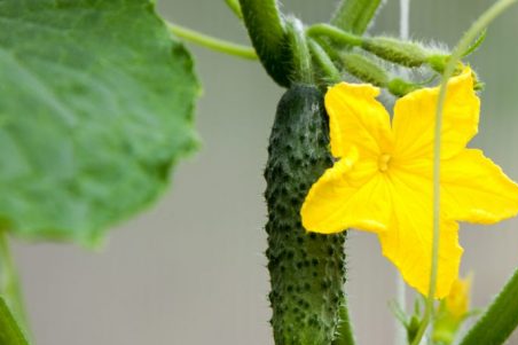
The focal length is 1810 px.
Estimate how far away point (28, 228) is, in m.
0.388
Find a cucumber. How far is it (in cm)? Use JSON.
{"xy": [288, 236], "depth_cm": 47.0}
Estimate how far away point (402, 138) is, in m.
0.467
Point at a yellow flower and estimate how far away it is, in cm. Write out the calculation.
Position in the image: (405, 177)
Endpoints: (324, 101), (492, 222)
Apparent span = √((492 − 324)² + (222 − 101)²) = 207 px
Real span ≈ 5.3 cm
Depth = focal length × real span / apparent span = 1810 × 5.3 / 207 = 46.3 cm
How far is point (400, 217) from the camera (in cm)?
46.6
